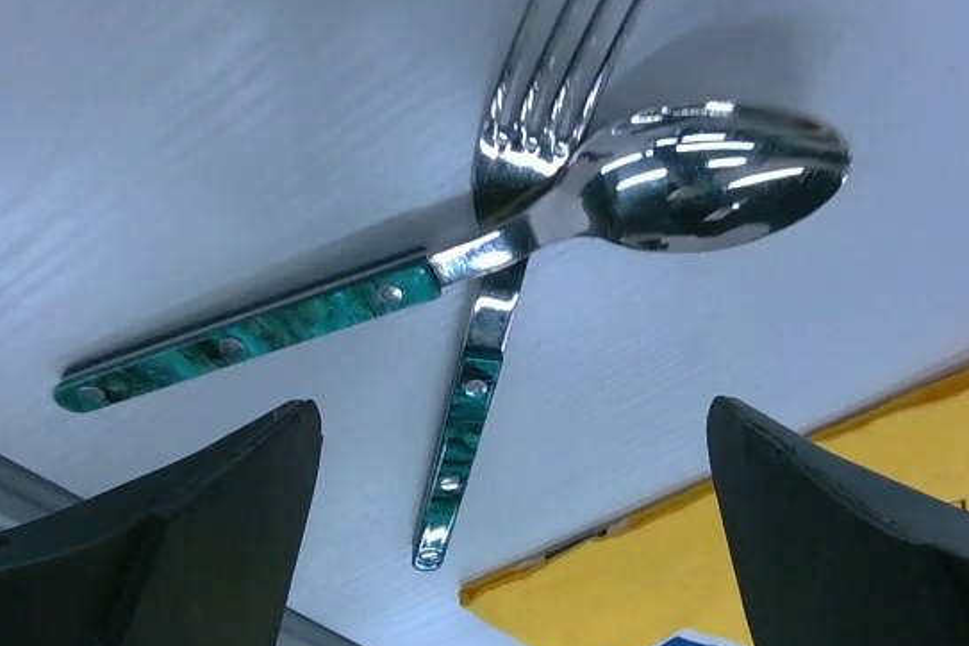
Suppose the fork at pixel (523, 149) is rotated so it points at the spoon at pixel (714, 175). Does it then point left or right in the camera's view?
[a] right
[b] left
a
Suppose a hand presses on the camera-view left side of the spoon at pixel (714, 175) and shoves it sideways; will the spoon at pixel (714, 175) go away from the gripper or toward the gripper?
[a] away from the gripper
[b] toward the gripper
a
Hit the yellow cloth at pixel (634, 609) from its right side, as seen in the image: would it move toward the picture's middle?
[a] no
[b] yes
b
